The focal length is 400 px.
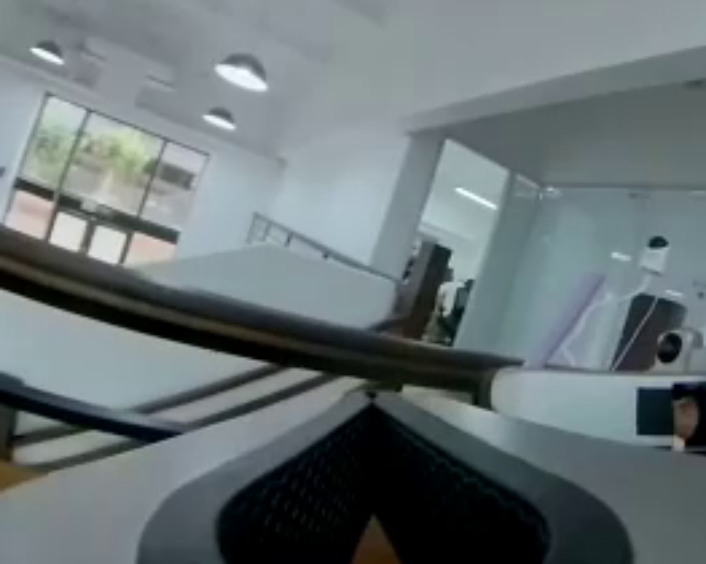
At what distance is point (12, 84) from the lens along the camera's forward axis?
16.076 ft

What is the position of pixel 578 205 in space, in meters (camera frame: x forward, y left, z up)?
(3.663, -2.244, 0.690)

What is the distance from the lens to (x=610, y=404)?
0.149 meters

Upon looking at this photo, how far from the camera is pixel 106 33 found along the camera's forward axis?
5321mm

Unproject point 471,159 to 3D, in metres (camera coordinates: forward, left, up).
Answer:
(3.962, -1.232, 1.240)

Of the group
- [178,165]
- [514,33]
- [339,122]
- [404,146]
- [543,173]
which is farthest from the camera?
[178,165]

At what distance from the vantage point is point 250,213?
5.939 m

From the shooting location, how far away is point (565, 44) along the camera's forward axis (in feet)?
5.232

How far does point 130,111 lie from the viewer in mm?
5426

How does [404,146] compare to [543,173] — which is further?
[543,173]

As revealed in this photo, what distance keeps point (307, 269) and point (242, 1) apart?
12.532 ft

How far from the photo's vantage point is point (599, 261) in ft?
11.058

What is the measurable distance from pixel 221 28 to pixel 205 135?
1642 mm

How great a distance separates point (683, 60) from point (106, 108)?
6922 mm

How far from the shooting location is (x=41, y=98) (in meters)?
5.168

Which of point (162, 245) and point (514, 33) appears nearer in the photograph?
point (514, 33)

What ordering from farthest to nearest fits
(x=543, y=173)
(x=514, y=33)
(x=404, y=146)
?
(x=543, y=173)
(x=404, y=146)
(x=514, y=33)

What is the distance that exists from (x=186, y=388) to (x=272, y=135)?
454.1 centimetres

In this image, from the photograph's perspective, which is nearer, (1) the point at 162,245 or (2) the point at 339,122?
(2) the point at 339,122

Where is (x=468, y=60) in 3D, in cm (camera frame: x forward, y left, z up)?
(233.1, -76.6, 143.3)

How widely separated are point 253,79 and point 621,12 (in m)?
3.158

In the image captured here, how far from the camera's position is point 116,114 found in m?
5.424

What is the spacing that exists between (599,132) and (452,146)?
1.443 m
